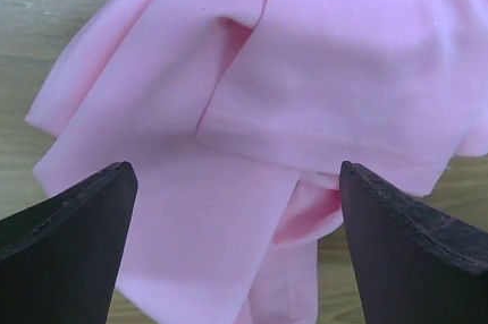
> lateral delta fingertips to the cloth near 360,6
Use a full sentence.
Relative to the jaws, the side-to-side position of the cloth near 360,6 is 4.7 centimeters to the right.
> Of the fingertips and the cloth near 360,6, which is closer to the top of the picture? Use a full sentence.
The cloth near 360,6 is nearer the top of the picture than the fingertips.
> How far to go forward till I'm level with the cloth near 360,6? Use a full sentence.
The forward distance from the fingertips along the tool axis to the cloth near 360,6 is 6.0 centimeters.
